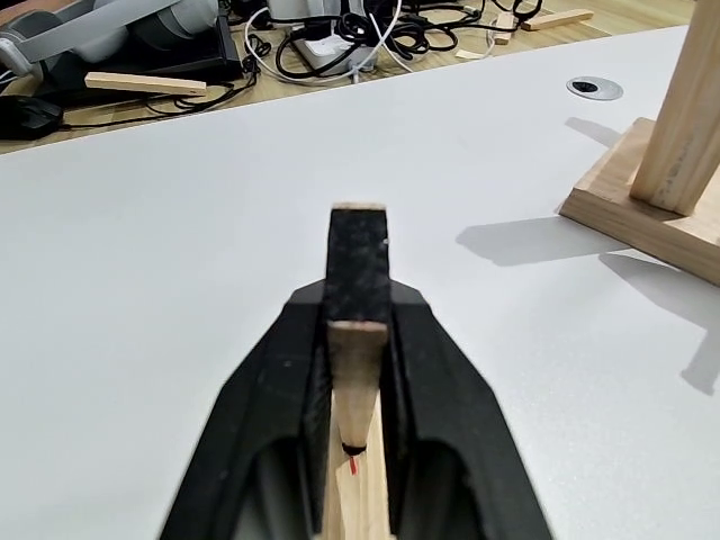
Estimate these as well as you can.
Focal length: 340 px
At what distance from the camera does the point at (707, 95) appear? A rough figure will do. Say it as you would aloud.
seventeen centimetres

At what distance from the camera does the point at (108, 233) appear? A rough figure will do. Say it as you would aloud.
twenty-seven centimetres

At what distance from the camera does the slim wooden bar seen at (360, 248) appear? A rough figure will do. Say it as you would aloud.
seven centimetres

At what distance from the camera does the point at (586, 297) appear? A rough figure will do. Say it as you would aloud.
twenty-one centimetres

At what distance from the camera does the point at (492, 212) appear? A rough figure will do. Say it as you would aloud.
twenty-six centimetres

